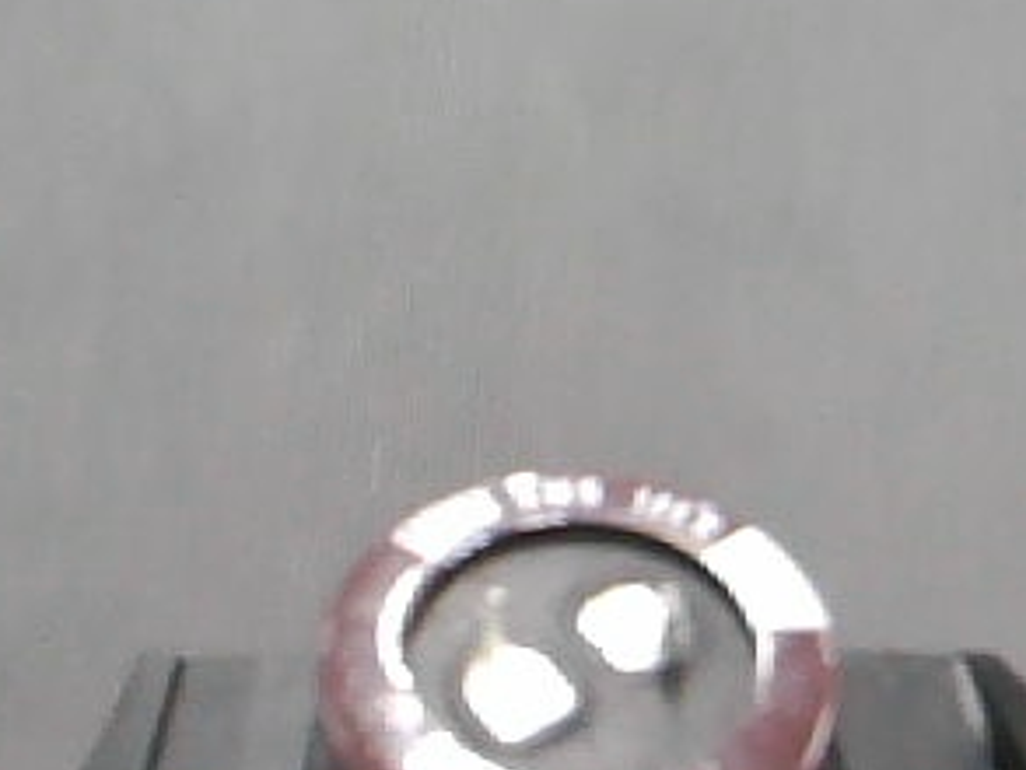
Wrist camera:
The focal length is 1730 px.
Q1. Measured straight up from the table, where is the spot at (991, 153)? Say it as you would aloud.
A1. Zero centimetres

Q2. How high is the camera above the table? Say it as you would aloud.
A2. Thirty-five centimetres

